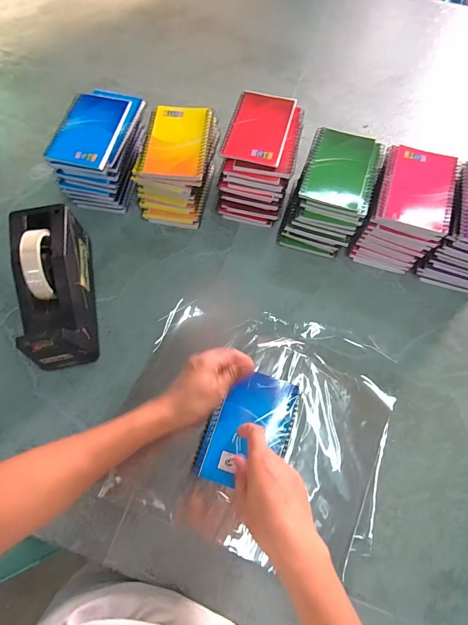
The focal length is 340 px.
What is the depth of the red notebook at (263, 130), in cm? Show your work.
Edge pixels: (269, 95), (249, 163)
True size ≈ 10.6 cm
Apparent size = √((269 − 249)² + (163 − 95)²) = 71 px
Distance from the camera = focal length × true size ÷ apparent size = 340 × 10.6 ÷ 71 = 50.8 cm
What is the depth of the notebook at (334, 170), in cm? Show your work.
Edge pixels: (347, 133), (330, 205)
True size ≈ 10.3 cm
Apparent size = √((347 − 330)² + (205 − 133)²) = 74 px
Distance from the camera = focal length × true size ÷ apparent size = 340 × 10.3 ÷ 74 = 47.3 cm
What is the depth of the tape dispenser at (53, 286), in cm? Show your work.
Edge pixels: (46, 206), (59, 369)
True size ≈ 21.7 cm
Apparent size = √((59 − 46)² + (369 − 206)²) = 164 px
Distance from the camera = focal length × true size ÷ apparent size = 340 × 21.7 ÷ 164 = 45.0 cm
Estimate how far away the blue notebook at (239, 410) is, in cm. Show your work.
Edge pixels: (269, 376), (229, 488)
True size ≈ 13.9 cm
Apparent size = √((269 − 229)² + (488 − 376)²) = 119 px
Distance from the camera = focal length × true size ÷ apparent size = 340 × 13.9 ÷ 119 = 39.7 cm
